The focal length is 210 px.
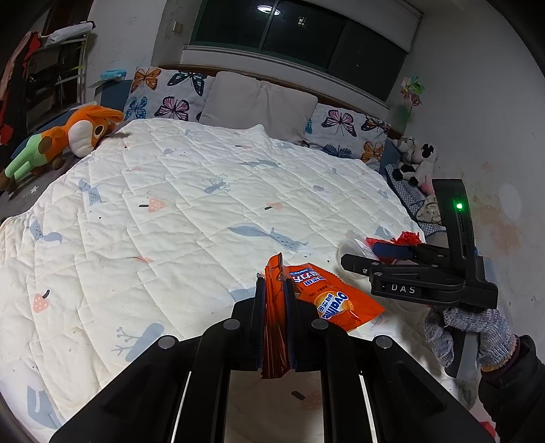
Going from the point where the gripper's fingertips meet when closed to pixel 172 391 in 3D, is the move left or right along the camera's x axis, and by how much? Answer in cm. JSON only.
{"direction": "left", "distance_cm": 3.1}

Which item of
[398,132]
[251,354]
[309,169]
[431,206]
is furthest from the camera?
[398,132]

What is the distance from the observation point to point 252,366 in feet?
0.204

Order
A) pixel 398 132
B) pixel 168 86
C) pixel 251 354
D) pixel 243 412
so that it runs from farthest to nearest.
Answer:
pixel 398 132 > pixel 168 86 > pixel 243 412 > pixel 251 354

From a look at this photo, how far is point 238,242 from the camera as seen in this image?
250 millimetres

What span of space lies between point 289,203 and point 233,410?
0.292m

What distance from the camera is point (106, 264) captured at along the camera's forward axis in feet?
0.567

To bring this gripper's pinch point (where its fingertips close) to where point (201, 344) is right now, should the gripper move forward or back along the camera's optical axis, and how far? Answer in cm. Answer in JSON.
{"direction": "back", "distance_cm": 6.9}

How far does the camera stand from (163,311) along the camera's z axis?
0.165 metres

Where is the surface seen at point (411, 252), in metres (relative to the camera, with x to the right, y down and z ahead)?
(0.179, 0.026, 0.224)

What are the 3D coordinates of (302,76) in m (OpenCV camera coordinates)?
(0.275, -1.384, 1.484)

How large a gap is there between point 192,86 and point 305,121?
0.657 meters

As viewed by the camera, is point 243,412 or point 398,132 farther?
point 398,132

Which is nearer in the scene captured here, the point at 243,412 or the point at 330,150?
the point at 243,412

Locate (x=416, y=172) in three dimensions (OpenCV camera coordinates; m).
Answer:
(0.958, -0.396, 1.110)

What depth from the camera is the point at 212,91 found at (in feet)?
3.028

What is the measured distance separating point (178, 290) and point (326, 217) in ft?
0.823

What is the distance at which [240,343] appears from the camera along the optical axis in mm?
68

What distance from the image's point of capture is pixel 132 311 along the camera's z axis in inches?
5.99

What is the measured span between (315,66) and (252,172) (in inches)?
73.94

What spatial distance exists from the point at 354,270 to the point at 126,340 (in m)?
0.234

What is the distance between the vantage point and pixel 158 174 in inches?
11.94

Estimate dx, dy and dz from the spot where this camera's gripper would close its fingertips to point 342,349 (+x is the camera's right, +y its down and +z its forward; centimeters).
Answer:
(2.4, 0.5, -7.1)

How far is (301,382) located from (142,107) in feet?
4.293

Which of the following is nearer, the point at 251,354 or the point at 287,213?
the point at 251,354

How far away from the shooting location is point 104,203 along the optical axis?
226 mm

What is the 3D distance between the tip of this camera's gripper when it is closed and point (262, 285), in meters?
0.024
